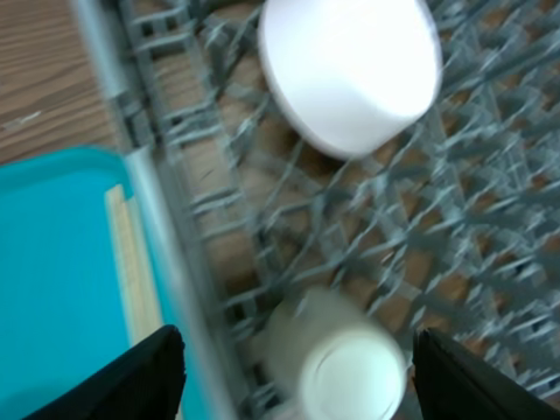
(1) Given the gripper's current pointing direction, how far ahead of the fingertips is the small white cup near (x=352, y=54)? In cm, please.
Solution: 15.8 cm.
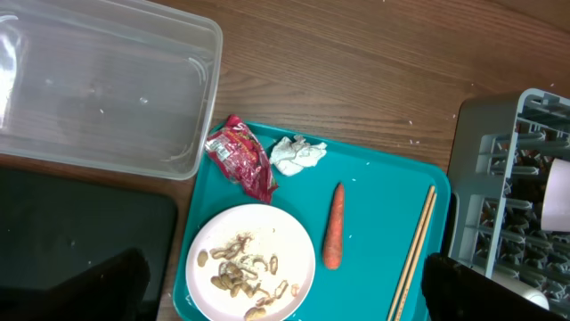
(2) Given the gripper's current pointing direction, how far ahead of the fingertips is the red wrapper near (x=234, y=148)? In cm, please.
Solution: 30.1 cm.
